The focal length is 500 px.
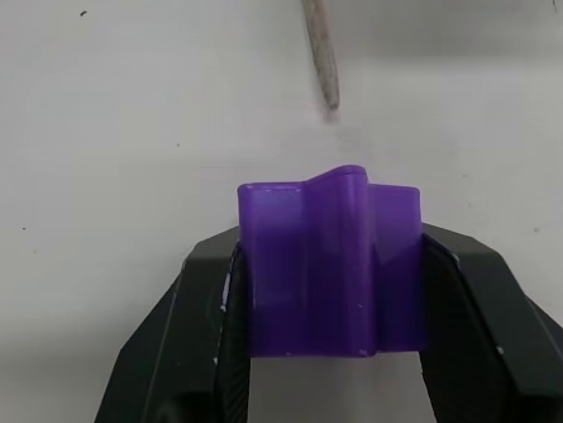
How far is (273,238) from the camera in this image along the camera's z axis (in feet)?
0.283

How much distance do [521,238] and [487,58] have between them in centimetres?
4.7

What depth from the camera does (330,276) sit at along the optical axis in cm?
8.0

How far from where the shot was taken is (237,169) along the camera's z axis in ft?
0.365

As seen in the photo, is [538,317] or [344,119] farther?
[344,119]

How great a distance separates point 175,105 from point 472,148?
71 mm

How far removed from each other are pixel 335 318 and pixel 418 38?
0.081 metres

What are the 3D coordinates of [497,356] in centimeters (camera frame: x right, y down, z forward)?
(2.7, 1.8, 6.1)

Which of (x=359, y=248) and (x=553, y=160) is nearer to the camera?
(x=359, y=248)

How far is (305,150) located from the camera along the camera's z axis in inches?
4.51

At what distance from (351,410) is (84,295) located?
5.7cm

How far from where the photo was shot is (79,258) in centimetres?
10.3

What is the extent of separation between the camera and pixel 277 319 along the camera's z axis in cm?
8.3

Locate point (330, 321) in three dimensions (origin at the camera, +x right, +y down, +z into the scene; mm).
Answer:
(8, 17, 80)

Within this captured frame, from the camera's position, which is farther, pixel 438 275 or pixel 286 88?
pixel 286 88

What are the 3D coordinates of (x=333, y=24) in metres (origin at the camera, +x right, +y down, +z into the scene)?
(0.013, -0.047, 0.123)

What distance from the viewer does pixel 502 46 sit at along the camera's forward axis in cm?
12.7

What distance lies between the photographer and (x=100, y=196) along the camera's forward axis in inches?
4.19

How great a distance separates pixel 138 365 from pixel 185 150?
5.9 cm

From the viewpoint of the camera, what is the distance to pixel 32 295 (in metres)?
0.100
